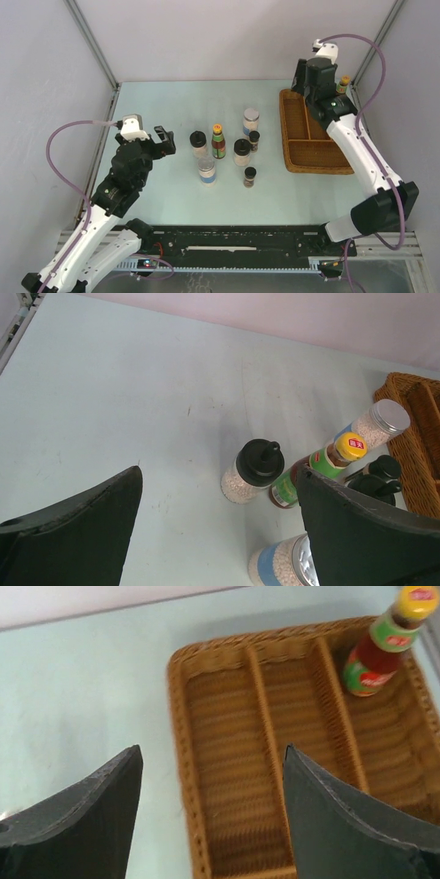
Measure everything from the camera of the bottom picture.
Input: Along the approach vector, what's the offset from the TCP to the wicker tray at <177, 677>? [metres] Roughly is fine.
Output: ~0.24 m.
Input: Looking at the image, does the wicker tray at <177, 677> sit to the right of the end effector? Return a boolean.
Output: False
